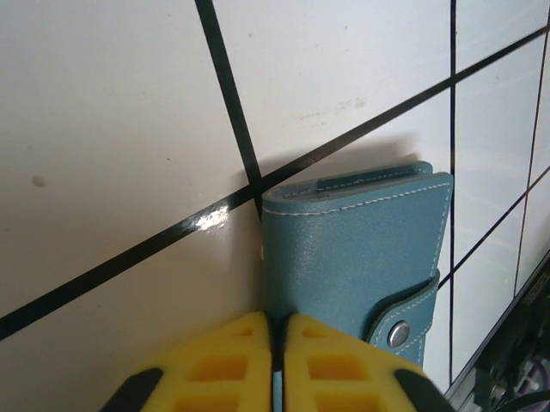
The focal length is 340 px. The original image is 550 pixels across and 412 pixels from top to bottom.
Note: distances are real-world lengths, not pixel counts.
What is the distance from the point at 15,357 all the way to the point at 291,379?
51mm

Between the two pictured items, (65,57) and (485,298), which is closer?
(65,57)

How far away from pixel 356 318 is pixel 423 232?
3.6cm

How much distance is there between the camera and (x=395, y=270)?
0.110 meters

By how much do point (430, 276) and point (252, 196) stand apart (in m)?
0.078

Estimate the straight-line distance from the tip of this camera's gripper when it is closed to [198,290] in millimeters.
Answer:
26

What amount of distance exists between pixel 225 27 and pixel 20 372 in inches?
3.14

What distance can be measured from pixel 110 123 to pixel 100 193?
0.014 meters

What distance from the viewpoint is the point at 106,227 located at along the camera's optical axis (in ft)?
0.220

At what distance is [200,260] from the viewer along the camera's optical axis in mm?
82

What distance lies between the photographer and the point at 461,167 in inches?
6.16

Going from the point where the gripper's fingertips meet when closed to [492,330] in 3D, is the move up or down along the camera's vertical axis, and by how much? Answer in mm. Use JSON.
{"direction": "down", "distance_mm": 60}

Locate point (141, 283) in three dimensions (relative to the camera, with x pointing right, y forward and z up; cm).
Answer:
(-2.9, 7.4, -1.7)

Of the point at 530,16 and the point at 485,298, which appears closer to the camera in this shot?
the point at 530,16

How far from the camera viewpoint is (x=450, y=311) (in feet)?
0.633

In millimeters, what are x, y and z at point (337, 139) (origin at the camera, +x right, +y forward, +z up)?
(19, 101, 20)

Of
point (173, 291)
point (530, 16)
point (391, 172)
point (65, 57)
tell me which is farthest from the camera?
point (530, 16)

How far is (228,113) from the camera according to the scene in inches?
3.05

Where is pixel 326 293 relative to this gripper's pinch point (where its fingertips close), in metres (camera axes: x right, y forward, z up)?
(0.013, 0.000, 0.011)

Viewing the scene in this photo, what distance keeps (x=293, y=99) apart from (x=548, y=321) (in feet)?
1.048

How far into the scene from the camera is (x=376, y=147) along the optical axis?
0.114m

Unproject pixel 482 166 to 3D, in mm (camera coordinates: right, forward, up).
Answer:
(106, 171, 21)

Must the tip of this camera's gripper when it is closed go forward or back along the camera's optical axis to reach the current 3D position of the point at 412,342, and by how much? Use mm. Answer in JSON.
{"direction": "forward", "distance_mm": 31}

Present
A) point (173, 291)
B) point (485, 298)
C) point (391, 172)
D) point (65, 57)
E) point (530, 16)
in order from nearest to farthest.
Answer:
1. point (65, 57)
2. point (173, 291)
3. point (391, 172)
4. point (530, 16)
5. point (485, 298)

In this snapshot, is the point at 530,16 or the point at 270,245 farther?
the point at 530,16

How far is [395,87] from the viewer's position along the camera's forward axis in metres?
0.113

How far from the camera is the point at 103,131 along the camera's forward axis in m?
0.063
